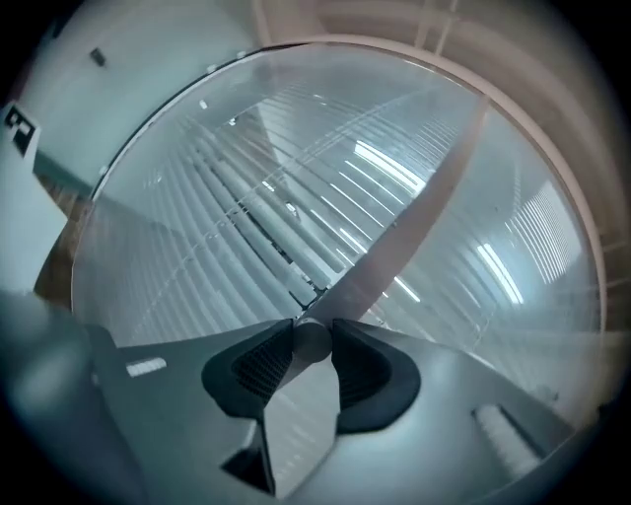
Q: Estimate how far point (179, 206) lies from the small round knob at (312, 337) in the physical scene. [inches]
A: ~12.0 in
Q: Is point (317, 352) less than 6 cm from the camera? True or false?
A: false
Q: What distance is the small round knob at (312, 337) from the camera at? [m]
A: ~0.103 m
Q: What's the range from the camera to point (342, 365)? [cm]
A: ~8.7 cm
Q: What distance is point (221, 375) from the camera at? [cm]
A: ~3.9 cm
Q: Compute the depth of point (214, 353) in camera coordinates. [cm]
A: ~5.0 cm
